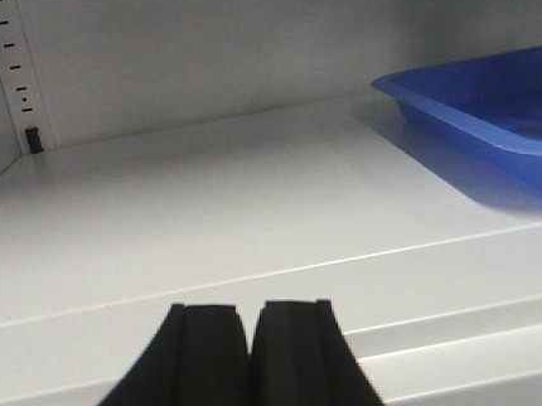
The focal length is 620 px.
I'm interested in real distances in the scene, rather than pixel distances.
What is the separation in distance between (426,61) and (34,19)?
0.369 meters

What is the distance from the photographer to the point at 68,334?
24.9cm

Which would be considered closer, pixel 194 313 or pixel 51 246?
pixel 194 313

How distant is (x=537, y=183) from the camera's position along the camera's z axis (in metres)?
0.298

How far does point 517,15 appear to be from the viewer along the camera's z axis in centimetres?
61.8

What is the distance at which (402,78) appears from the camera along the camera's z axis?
0.496 metres

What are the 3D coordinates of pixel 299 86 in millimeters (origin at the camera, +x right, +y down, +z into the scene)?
(28, -113, 603)

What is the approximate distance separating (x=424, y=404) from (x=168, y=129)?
0.446 metres

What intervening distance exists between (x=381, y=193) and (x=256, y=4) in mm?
302

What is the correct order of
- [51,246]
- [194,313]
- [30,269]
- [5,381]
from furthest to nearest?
1. [51,246]
2. [30,269]
3. [5,381]
4. [194,313]

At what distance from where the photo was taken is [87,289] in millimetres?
284

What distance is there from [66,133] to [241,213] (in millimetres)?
305

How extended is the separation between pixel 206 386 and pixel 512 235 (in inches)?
8.49

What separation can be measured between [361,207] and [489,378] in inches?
5.55

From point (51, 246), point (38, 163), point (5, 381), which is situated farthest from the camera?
point (38, 163)

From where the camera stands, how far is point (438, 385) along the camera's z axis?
197mm

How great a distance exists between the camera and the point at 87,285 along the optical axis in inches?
11.35

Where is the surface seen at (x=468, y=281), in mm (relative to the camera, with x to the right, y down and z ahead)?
(75, 30, 241)

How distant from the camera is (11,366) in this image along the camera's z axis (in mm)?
233

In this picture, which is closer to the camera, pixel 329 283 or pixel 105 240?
pixel 329 283

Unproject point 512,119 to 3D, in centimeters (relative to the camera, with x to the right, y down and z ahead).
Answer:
(16.8, -5.9, 44.3)

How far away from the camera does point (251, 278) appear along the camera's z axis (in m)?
0.270

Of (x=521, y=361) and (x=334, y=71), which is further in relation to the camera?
(x=334, y=71)
